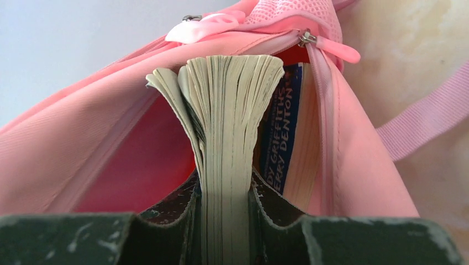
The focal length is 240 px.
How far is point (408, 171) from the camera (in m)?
0.148
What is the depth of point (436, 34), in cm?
15.1
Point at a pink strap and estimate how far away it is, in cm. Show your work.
Pixel: (438, 111)
Endpoints: (422, 98), (446, 131)
Apparent span = √((446 − 422)² + (131 − 98)²) = 41 px
Real span ≈ 2.4 cm
Depth = focal length × real span ÷ apparent span = 240 × 2.4 ÷ 41 = 14.0 cm
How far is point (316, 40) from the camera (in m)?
0.138
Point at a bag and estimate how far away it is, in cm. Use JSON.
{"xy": [97, 155], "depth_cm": 11.4}
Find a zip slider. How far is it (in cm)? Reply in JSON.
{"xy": [342, 51], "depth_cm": 13.8}
